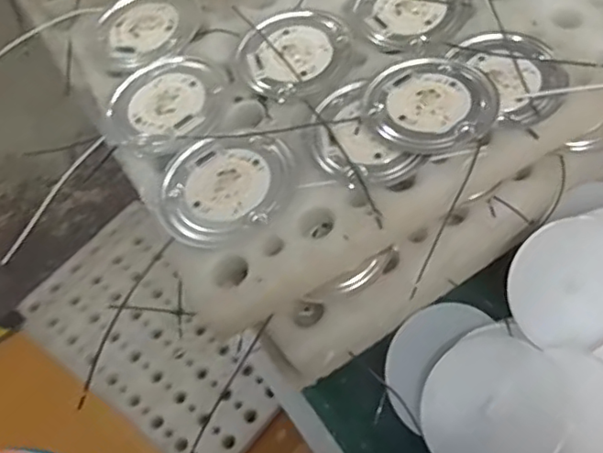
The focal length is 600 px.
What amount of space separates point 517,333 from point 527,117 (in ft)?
0.571

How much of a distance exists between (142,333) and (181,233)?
95.4cm

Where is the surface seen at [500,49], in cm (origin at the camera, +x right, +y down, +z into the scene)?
(16.9, -15.0, 48.5)

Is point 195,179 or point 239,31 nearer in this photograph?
point 195,179

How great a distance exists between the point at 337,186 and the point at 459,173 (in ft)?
0.303

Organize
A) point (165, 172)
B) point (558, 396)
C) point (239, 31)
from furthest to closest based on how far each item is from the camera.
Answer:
point (239, 31)
point (165, 172)
point (558, 396)

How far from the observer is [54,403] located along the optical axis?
127.5 cm

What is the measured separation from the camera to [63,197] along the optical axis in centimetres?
173.5

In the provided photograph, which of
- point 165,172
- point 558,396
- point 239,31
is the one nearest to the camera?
point 558,396

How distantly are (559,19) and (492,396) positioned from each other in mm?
325

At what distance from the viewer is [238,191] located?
46.2cm

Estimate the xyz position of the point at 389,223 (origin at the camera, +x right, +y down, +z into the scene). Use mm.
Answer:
(68, -3, 442)

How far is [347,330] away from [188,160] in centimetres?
18.1

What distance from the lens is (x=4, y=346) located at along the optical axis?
1534 millimetres

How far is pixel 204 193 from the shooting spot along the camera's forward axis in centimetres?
46.9

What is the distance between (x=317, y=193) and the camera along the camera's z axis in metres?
0.450

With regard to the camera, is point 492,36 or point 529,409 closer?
point 529,409

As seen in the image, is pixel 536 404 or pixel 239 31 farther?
pixel 239 31

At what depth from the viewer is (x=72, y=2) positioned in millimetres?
628

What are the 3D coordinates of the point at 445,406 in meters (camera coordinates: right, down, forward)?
(0.117, 0.143, 0.470)

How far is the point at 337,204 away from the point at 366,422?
0.199 metres

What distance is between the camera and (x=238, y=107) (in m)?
0.510

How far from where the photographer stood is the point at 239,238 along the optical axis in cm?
44.4
